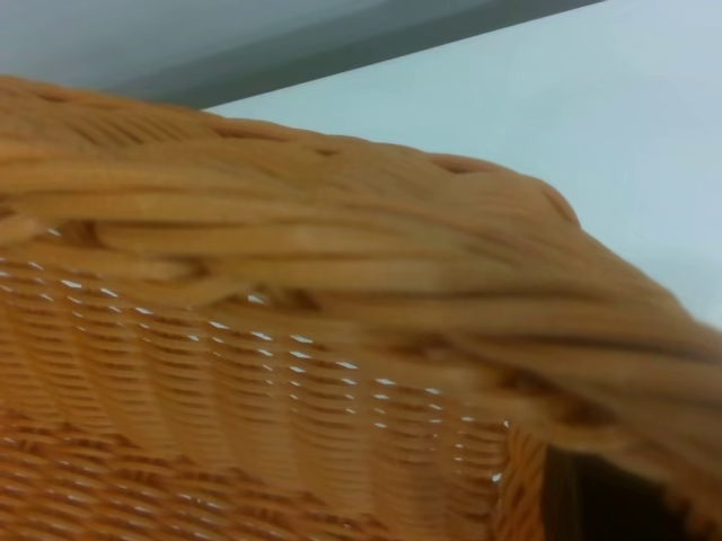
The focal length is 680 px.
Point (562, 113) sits 51 centimetres from the camera.
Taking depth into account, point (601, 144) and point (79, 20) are 40 centimetres apart.
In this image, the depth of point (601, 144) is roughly 50 centimetres.
